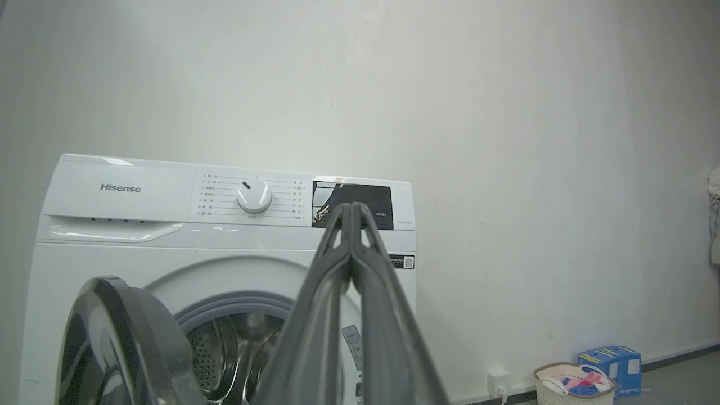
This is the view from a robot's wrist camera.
[request] Work out whether pixel (x=427, y=189) or the control panel @ (x=242, y=197) is the more distant one.
[reply] pixel (x=427, y=189)
[request] How far from the camera would you say pixel (x=289, y=61) is in cm? No need to be exact. Number only.
[reply] 107
[request] How far apart are the control panel @ (x=242, y=197) and pixel (x=332, y=135) in real space, point to point in cm? No need to be exact. Number only.
[reply] 67
[request] What's the camera depth reading for pixel (x=476, y=137) in cm? No need to be exact. Number only.
[reply] 119
